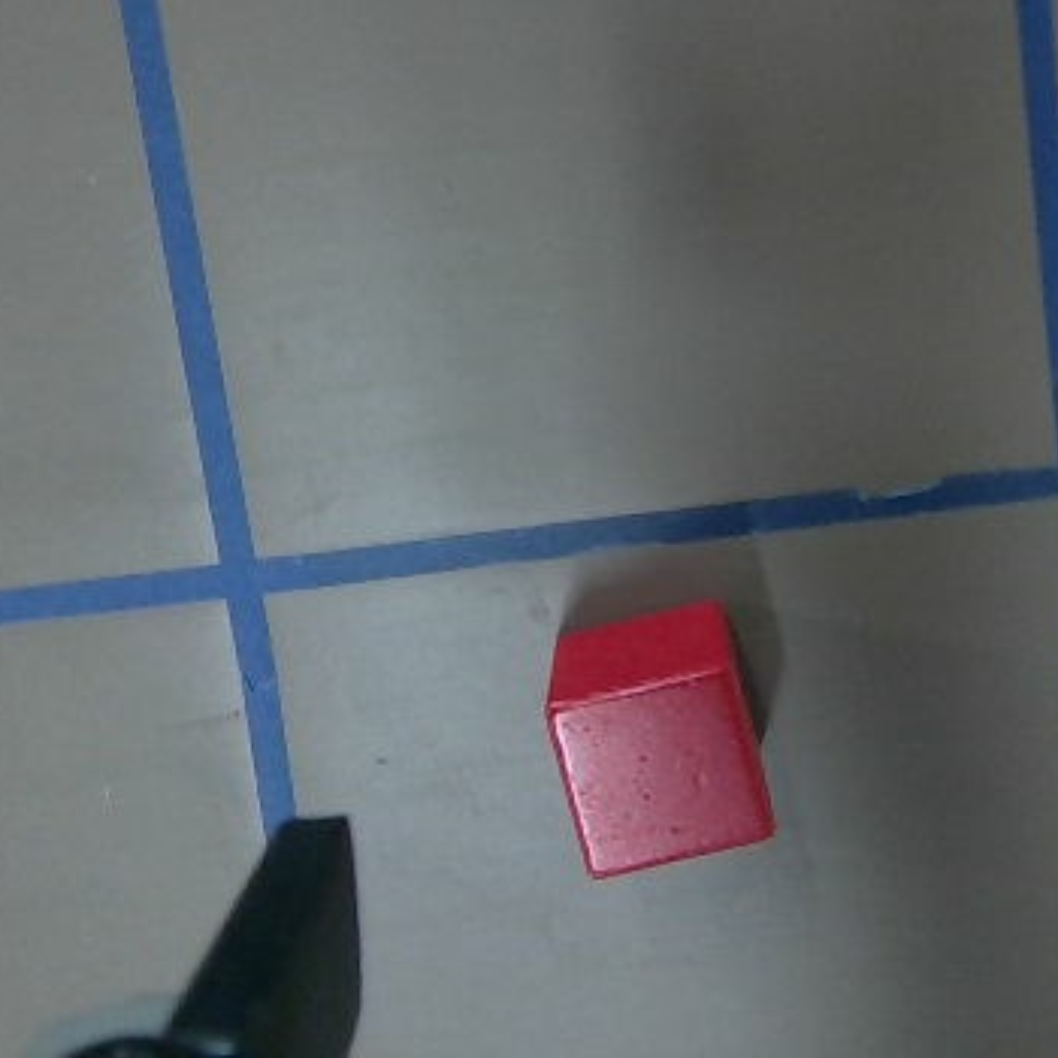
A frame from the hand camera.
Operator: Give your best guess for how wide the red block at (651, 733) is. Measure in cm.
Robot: 4.9
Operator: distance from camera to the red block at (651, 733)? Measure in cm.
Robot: 35.3
